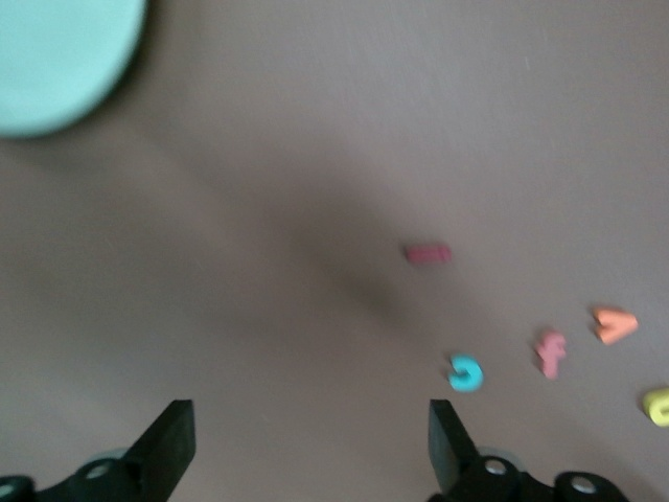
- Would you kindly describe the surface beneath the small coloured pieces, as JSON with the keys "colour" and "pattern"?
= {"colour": "greyish brown", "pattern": "plain with soft, blurry shadows"}
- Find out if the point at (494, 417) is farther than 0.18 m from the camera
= Yes
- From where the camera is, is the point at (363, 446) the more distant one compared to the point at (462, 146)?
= Yes
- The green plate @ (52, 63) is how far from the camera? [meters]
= 0.245
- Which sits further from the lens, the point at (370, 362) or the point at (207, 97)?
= point at (370, 362)
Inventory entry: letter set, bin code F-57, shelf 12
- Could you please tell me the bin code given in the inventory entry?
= F-57
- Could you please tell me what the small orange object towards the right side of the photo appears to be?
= It appears to be a small letter-shaped piece, resembling a V.
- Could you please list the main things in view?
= Small coloured letter-like pieces, a round turquoise object, black gripper fingers
